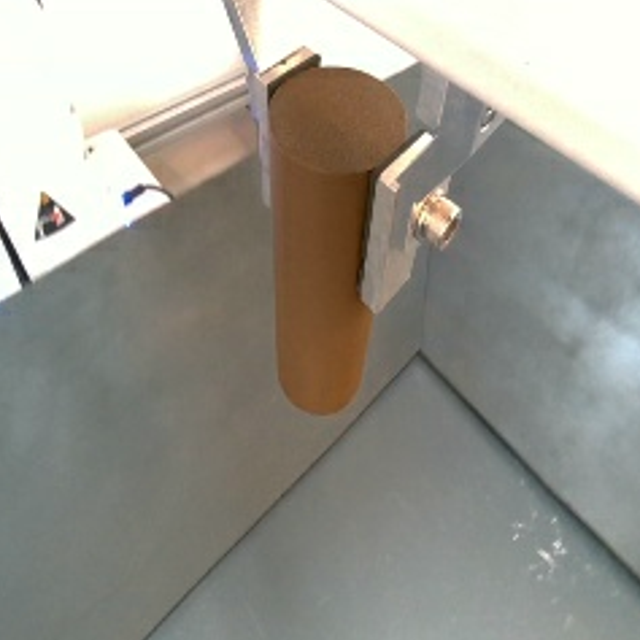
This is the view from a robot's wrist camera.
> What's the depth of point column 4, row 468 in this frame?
Roughly 25.6 cm.
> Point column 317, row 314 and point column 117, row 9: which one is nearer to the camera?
Point column 317, row 314.
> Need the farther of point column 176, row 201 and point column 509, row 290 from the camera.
Point column 509, row 290.
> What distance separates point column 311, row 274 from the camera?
Roughly 13.7 cm.
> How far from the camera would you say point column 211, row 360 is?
Roughly 33.0 cm.
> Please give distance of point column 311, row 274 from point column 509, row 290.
Roughly 32.5 cm.
